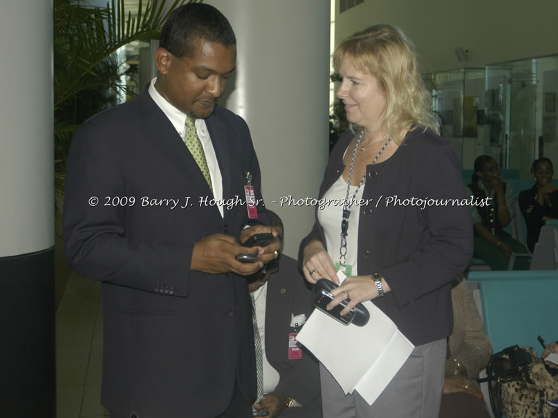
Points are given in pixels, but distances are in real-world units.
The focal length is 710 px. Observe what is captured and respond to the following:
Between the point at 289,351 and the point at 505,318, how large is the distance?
1.27 meters

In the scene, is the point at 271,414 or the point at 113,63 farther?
the point at 113,63

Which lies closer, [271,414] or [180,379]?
[180,379]

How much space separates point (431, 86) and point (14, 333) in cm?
1470

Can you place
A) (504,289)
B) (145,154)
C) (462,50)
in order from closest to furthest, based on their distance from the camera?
(145,154)
(504,289)
(462,50)

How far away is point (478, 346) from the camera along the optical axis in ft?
11.2

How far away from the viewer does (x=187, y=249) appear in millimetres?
1849

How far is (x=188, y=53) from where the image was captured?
193 centimetres

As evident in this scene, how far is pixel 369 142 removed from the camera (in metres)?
2.22

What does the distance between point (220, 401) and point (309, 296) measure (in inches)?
45.7

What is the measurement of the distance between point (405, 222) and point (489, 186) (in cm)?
595

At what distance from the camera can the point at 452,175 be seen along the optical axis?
1993 millimetres

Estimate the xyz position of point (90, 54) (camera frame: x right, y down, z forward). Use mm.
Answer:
(-1275, -1046, 4859)

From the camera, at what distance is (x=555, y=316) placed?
378 cm

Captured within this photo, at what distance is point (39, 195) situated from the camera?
9.93 ft

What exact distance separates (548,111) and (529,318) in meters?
8.90

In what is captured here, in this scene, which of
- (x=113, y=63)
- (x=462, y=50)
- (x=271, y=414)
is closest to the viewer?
(x=271, y=414)

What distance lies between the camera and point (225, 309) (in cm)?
198

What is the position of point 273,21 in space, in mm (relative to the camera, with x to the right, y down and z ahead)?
(-33, -1117, 4236)

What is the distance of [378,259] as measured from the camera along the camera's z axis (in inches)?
81.9

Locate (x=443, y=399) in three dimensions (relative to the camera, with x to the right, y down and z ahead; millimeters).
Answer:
(734, 851, 3183)

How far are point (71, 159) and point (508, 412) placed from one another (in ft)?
8.15

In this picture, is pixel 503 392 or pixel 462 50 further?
pixel 462 50
